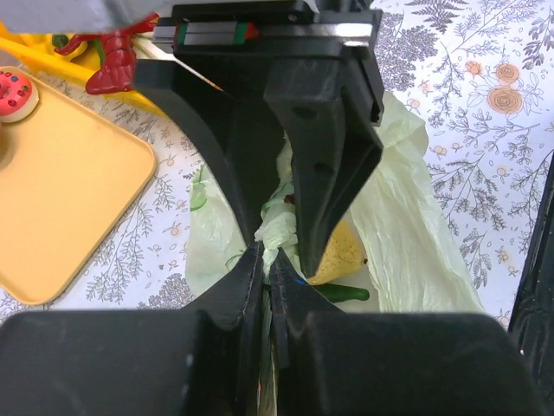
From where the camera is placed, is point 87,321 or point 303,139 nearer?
point 87,321

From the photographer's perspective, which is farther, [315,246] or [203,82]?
[315,246]

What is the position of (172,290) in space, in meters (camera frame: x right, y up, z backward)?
(-0.103, -0.084, -0.359)

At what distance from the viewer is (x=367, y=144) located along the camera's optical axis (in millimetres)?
158

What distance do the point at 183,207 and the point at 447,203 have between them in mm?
293

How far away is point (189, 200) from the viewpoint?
0.39m

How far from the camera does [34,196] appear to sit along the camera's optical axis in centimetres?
40.8

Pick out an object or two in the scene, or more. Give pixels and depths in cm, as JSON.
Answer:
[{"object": "green pepper", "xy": [344, 295], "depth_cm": 29.1}]

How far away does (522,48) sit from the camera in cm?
42.3

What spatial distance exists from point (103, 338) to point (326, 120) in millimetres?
85

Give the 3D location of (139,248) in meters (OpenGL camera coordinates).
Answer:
(-0.146, -0.041, -0.378)

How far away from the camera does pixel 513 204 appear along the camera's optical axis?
14.11 inches

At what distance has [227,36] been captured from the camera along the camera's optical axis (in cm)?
10.5

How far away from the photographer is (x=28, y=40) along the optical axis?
0.42 metres

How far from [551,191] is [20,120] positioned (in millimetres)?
649

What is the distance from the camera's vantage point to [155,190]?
0.40 meters

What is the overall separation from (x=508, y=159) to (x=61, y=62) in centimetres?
52.7

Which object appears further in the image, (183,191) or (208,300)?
(183,191)
